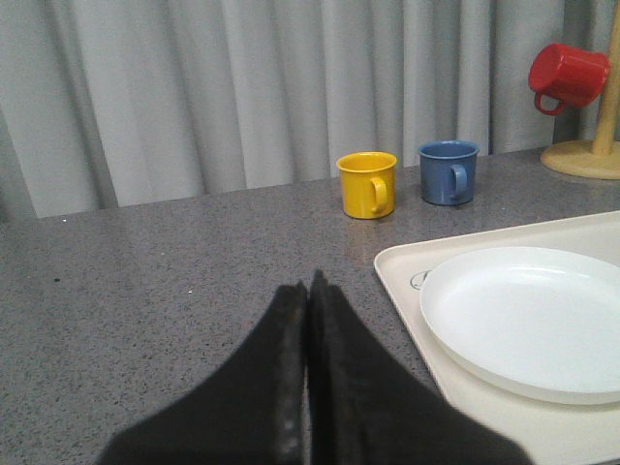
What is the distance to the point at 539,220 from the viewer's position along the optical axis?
0.565 meters

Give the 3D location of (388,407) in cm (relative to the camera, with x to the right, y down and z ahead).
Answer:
(1.1, 2.8, 6.8)

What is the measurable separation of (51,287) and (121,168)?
0.793ft

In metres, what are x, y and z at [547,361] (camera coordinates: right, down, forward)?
(0.171, 0.109, 0.346)

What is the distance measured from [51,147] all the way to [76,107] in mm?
69

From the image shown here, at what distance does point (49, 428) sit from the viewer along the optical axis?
33.8 centimetres

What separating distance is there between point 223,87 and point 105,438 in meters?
0.521

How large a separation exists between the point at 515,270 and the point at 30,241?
61.1 cm

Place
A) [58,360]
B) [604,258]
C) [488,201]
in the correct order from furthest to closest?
[488,201] → [604,258] → [58,360]

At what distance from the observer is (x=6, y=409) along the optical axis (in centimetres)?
36.0

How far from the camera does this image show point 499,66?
77.3 centimetres

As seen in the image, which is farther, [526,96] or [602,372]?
[526,96]

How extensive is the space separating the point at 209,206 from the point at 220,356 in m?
0.350

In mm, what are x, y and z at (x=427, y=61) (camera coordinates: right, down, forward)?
(181, -231, 738)

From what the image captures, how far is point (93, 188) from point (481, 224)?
568 mm

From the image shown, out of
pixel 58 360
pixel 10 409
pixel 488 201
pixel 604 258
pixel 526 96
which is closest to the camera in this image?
pixel 10 409

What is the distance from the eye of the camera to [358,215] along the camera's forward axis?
0.618 m

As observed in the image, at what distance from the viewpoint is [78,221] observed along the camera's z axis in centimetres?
70.5

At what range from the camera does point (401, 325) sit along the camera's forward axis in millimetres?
405

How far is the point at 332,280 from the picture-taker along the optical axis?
48.1cm

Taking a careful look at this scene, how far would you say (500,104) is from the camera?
79.4cm

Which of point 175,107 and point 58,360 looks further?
point 175,107
